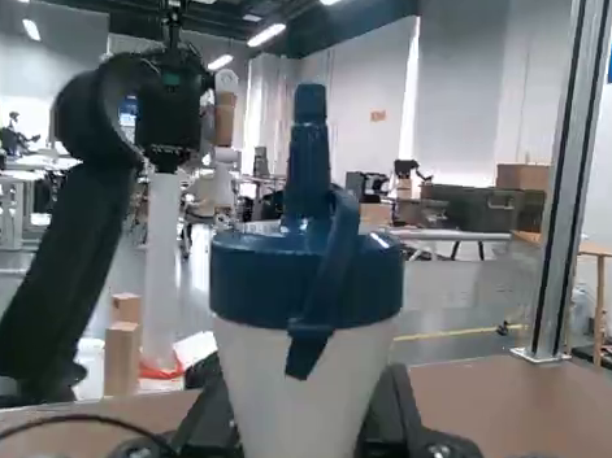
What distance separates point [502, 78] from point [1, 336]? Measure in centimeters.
around 488.7 centimeters
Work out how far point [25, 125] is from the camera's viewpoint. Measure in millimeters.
around 6417 millimeters
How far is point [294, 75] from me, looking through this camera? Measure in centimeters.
around 698.7 centimeters
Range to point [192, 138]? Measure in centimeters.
around 194.9 centimeters
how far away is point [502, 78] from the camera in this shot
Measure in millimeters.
around 4850 millimeters
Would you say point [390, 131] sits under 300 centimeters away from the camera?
no
